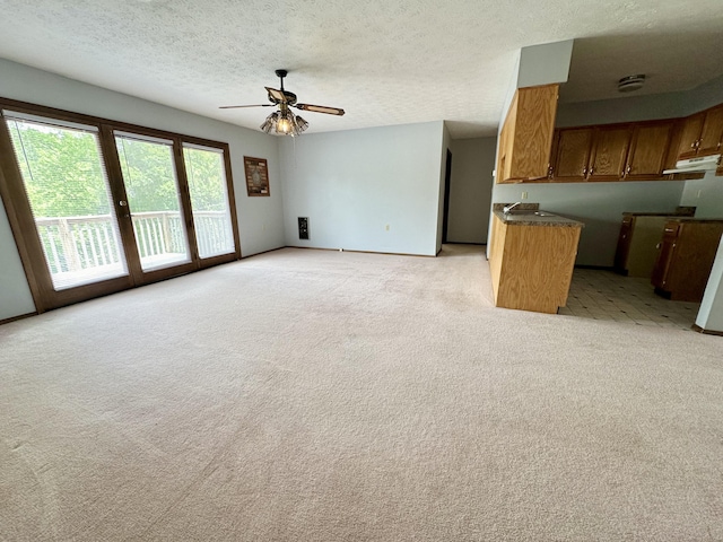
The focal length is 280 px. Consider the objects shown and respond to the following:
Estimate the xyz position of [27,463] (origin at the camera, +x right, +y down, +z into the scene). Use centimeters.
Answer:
(-154, 89, 127)

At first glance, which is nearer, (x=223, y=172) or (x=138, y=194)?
(x=138, y=194)

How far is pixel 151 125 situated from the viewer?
3.81 m

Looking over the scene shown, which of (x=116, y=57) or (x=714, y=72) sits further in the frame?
(x=714, y=72)

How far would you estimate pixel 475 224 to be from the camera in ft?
22.2

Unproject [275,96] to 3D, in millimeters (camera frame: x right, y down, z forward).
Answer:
(-866, -1749, 2766)

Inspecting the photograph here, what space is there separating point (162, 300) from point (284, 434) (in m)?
2.74

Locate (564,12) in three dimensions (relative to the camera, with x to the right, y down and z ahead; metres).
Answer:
(1.45, -1.85, 1.97)

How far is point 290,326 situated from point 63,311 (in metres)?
2.63

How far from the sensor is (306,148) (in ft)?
19.4

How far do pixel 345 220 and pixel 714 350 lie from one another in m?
5.23

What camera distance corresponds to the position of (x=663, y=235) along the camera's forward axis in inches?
132

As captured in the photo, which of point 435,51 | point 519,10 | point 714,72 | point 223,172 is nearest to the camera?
point 519,10

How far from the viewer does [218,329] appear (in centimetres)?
256

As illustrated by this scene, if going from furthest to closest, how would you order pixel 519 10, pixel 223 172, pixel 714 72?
pixel 223 172, pixel 714 72, pixel 519 10

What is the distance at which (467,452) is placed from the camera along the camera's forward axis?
1.31 meters

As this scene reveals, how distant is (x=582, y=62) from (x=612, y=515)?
3779mm

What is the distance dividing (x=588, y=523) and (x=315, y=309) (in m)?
2.42

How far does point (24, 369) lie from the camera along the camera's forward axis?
1.98 metres

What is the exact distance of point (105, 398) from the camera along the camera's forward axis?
1698mm

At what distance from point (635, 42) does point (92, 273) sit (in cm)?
632

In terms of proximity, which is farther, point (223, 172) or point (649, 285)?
point (223, 172)

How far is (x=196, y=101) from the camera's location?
3.80 metres
